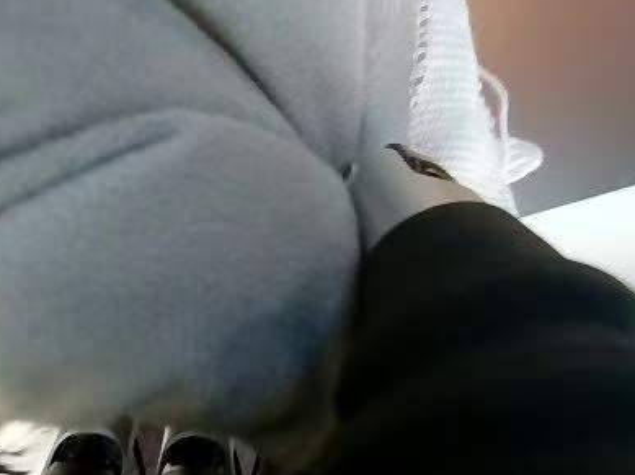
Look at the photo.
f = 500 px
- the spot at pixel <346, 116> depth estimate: 3.7 inches
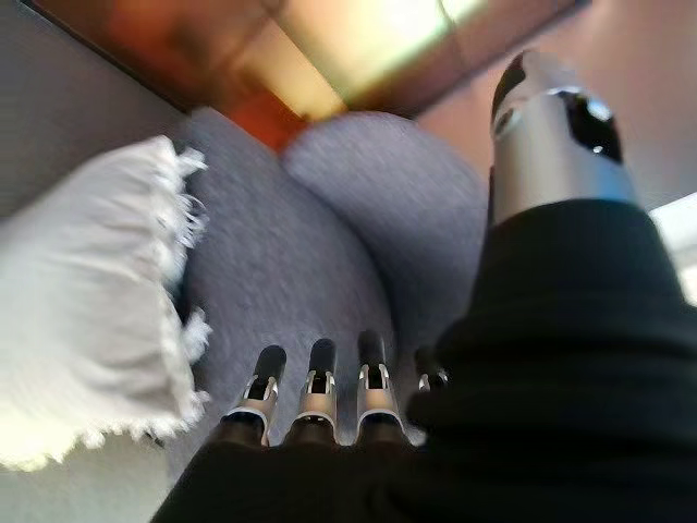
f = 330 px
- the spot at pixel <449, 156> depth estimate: 34.1 inches
